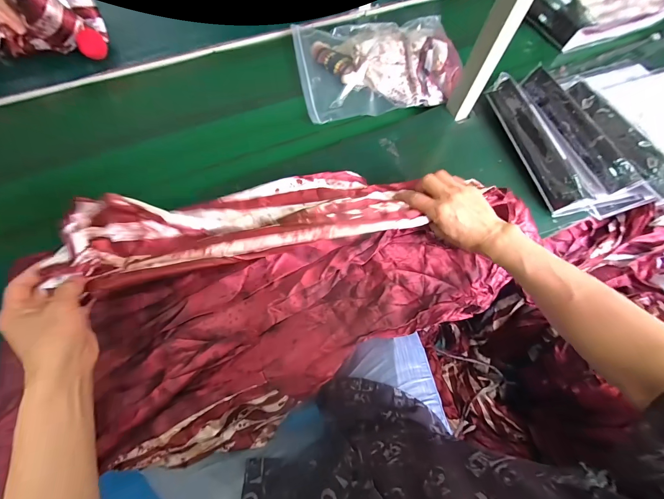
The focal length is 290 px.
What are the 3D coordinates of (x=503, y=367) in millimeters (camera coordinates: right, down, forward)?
(616, 421, 1038)

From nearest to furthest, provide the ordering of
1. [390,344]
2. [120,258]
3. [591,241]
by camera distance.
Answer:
[120,258] < [390,344] < [591,241]

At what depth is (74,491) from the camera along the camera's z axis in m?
0.267

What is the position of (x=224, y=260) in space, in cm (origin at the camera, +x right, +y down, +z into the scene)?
(-14.8, 1.5, 39.9)

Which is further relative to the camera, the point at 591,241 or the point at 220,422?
the point at 591,241

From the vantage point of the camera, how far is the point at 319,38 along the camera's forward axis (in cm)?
70.4

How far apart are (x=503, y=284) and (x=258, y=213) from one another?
1.466ft

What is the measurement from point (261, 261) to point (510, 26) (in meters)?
0.545

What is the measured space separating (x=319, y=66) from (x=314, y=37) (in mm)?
93

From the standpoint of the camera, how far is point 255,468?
483 millimetres

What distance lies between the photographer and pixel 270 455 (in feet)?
1.643

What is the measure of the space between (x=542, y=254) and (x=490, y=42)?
0.368 metres

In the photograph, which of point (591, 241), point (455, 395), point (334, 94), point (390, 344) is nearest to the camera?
point (390, 344)

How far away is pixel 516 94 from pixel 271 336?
64.7cm

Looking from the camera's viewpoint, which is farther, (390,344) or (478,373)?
(478,373)

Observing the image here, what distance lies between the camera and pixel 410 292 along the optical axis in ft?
1.395

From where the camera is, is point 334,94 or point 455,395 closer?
point 334,94

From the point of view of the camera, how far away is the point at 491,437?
0.952 metres

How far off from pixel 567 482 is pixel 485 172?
53.1 cm

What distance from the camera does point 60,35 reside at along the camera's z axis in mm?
612

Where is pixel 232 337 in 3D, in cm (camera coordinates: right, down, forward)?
(-13.6, 12.0, 39.4)

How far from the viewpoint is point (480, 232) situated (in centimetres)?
40.6

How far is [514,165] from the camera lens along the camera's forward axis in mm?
584
